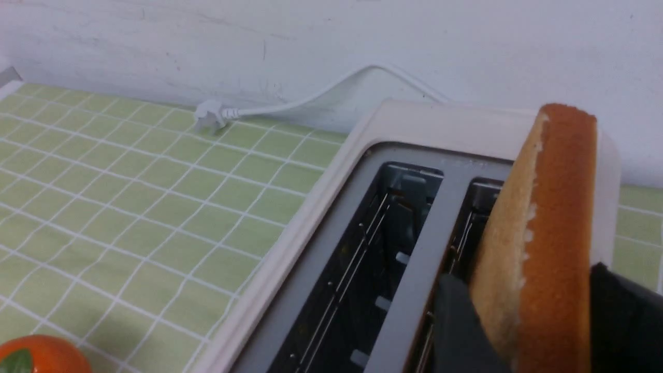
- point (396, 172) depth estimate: 228 millimeters
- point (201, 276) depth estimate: 410 millimeters
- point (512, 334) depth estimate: 107 millimeters
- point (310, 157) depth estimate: 499 millimeters
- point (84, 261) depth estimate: 448 millimeters
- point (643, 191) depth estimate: 394 millimeters
